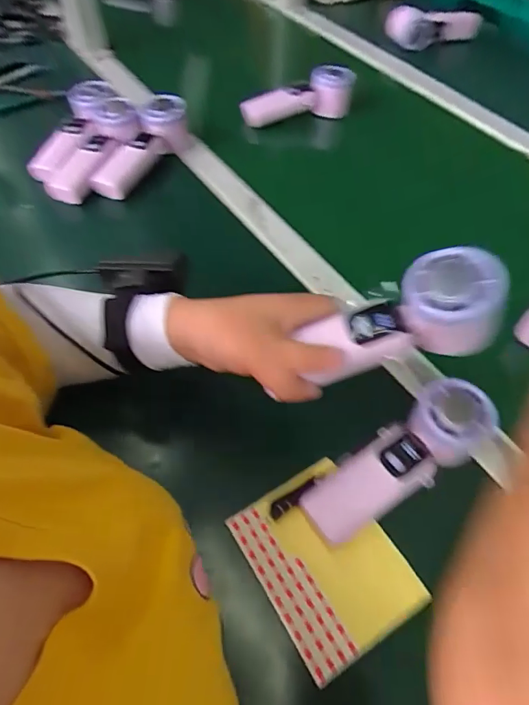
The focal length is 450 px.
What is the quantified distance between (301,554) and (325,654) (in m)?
0.064

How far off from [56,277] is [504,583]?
15.45 inches

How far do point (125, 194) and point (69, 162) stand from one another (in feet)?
0.261

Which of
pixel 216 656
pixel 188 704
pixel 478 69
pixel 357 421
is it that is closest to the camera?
pixel 188 704

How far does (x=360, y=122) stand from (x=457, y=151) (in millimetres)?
154

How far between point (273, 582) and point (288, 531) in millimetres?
37

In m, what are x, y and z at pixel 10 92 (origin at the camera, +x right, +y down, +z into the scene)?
(-0.398, -0.407, 0.709)

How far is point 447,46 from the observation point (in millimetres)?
882

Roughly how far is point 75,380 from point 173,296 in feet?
0.411

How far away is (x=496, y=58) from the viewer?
0.919 metres

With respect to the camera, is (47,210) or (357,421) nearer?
(357,421)

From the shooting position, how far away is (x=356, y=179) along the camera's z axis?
76.7cm

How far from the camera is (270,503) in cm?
35.5

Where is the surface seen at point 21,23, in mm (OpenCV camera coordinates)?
(-469, -636, 874)

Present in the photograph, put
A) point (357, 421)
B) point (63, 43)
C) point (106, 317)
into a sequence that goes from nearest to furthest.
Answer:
point (106, 317) → point (357, 421) → point (63, 43)

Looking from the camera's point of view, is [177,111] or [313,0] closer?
[177,111]

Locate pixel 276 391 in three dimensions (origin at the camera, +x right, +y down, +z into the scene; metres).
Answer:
(0.008, 0.026, 0.307)

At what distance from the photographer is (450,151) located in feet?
2.263

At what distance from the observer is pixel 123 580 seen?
0.219m

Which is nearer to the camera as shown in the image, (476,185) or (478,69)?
(476,185)

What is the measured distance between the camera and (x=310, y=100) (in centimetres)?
70.2

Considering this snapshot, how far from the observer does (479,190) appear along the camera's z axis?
2.385 ft

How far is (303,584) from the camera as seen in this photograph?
328 mm
